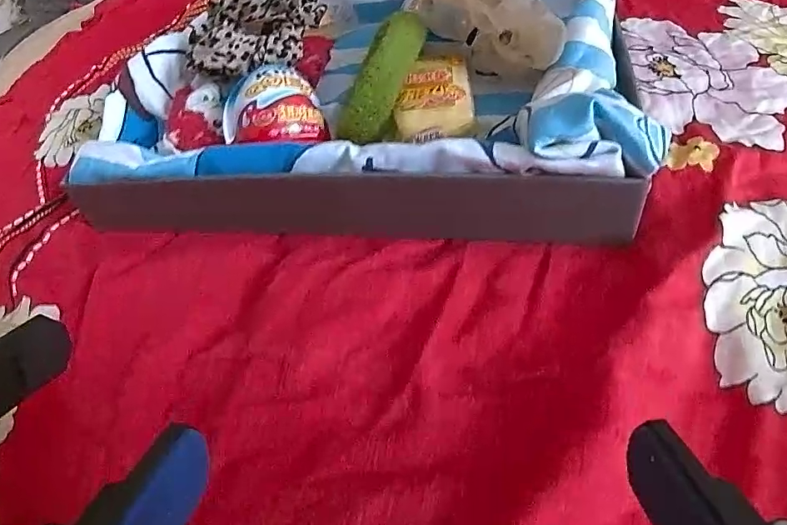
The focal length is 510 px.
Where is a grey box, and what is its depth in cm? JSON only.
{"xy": [360, 210], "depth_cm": 21.4}
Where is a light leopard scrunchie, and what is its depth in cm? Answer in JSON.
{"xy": [254, 17], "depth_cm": 26.3}
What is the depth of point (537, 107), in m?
0.187
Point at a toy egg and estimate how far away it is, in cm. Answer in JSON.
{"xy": [276, 108], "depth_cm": 22.1}
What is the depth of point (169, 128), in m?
0.249
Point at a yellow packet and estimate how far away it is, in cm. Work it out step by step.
Location: (436, 102)
Edge pixels: (397, 100), (472, 97)
Span in pixels = √((472 − 397)² + (100 − 97)²) = 75 px
True span ≈ 3.6 cm
Distance from the camera = focal length × true span ÷ span in pixels = 510 × 3.6 ÷ 75 = 24.5 cm
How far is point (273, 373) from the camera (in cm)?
18.8
